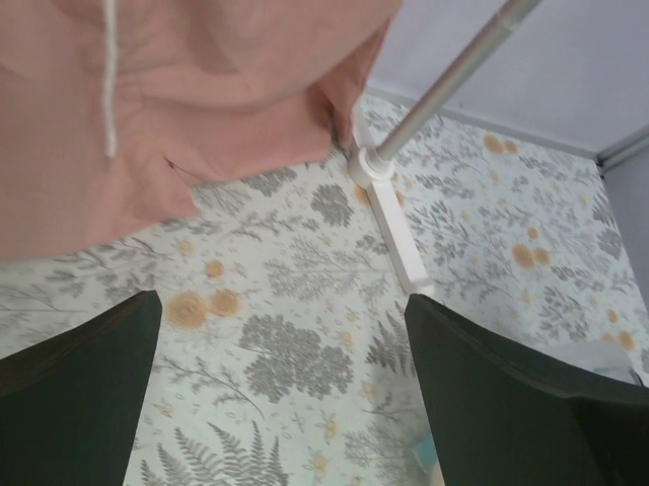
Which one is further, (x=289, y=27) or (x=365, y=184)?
(x=365, y=184)

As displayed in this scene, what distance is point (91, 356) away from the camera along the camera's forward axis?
0.309 ft

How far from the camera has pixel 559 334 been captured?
0.63 metres

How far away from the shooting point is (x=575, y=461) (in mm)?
66

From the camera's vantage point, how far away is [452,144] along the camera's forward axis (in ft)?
2.33

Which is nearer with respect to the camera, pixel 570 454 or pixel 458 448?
pixel 570 454

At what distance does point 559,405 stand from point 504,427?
0.02 metres

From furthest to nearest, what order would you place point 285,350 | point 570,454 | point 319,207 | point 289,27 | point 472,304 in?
point 472,304
point 319,207
point 285,350
point 289,27
point 570,454

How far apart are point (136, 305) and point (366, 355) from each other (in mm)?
397

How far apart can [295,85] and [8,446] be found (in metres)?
0.41

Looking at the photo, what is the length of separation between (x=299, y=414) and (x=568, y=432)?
400mm

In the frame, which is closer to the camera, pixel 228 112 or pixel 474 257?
pixel 228 112

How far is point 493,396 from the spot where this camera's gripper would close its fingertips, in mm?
76

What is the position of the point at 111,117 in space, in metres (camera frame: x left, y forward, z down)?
(0.146, 0.287, -0.086)

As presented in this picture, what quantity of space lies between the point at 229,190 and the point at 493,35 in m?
0.31

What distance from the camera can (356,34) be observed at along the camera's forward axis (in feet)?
1.37

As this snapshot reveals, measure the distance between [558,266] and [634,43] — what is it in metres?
0.34

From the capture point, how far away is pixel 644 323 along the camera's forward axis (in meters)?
0.72

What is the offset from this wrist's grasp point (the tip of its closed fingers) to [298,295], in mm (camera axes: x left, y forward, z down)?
(16, 340, 38)

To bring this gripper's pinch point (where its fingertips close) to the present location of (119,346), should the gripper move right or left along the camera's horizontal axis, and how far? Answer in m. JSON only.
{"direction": "left", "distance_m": 0.040}

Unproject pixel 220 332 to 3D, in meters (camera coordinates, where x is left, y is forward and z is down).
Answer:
(0.106, 0.435, 0.091)

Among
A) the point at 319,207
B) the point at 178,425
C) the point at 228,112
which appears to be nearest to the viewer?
the point at 178,425

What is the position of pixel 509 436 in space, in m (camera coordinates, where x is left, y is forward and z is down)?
(-0.035, 0.084, 0.037)

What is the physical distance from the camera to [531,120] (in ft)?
2.60

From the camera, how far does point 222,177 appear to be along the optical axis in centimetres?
47.4

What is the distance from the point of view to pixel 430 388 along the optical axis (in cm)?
12.9

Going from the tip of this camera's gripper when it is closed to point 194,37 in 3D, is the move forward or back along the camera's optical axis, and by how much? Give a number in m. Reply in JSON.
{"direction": "forward", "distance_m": 0.164}
